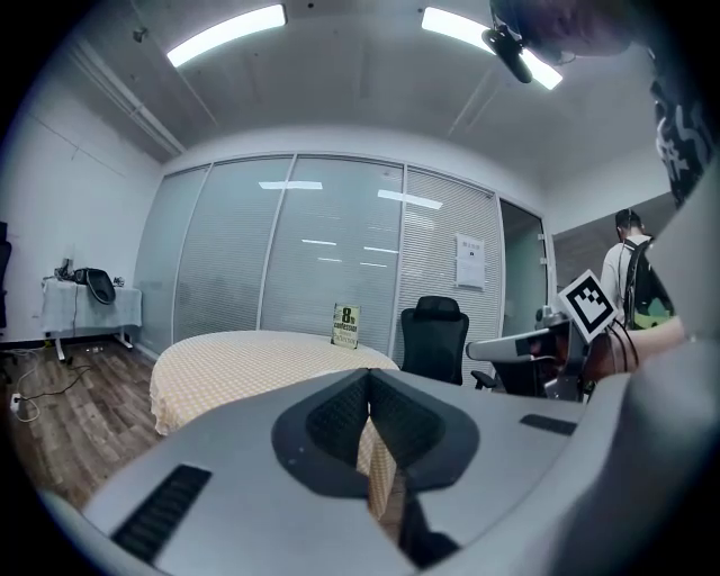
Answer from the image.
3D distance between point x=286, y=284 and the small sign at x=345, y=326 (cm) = 66.7
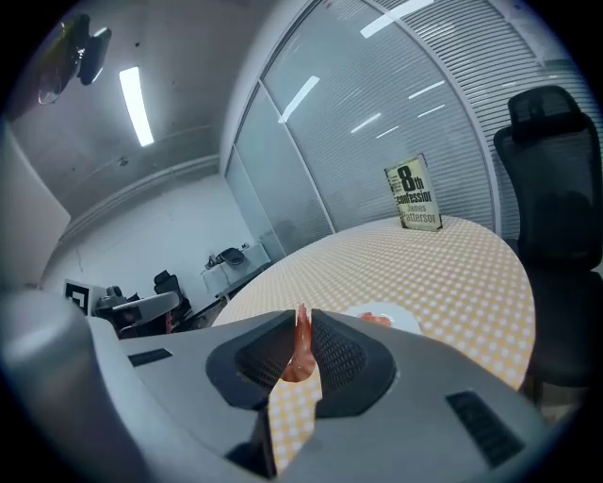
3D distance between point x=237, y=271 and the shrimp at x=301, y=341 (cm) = 261.4
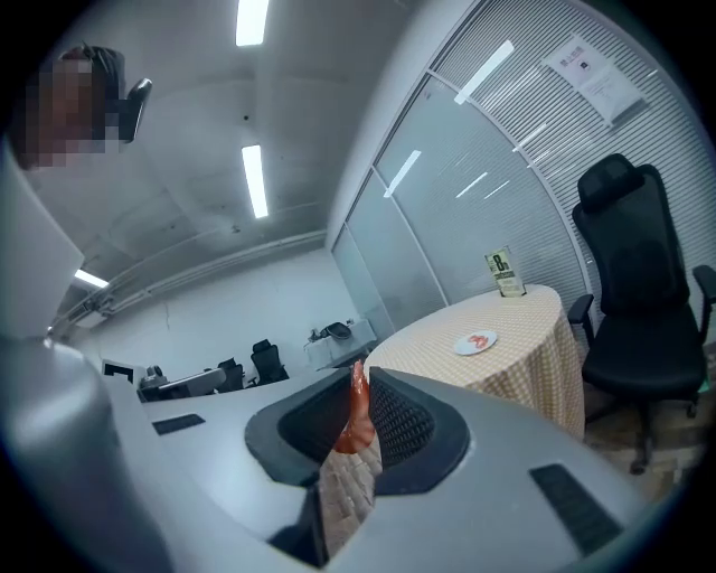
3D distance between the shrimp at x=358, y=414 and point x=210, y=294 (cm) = 398.8
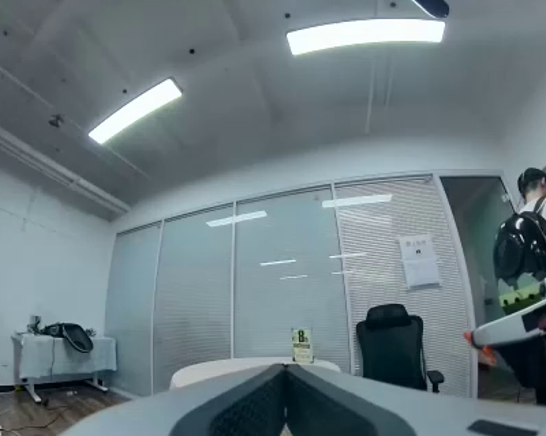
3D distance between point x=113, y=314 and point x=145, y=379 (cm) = 105.4
